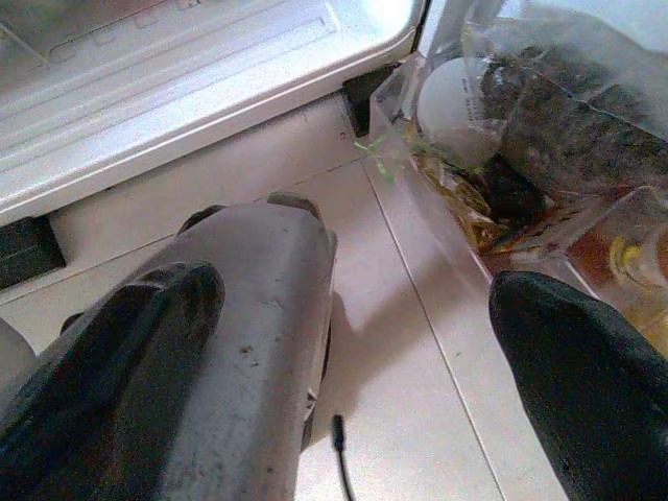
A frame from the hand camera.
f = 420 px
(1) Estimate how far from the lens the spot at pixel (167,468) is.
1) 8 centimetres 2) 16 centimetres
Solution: 1) 8 centimetres
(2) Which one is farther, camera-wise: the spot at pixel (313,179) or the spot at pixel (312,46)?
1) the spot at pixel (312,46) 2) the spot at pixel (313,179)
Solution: 2) the spot at pixel (313,179)
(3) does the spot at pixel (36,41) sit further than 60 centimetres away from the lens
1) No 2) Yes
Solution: 1) No
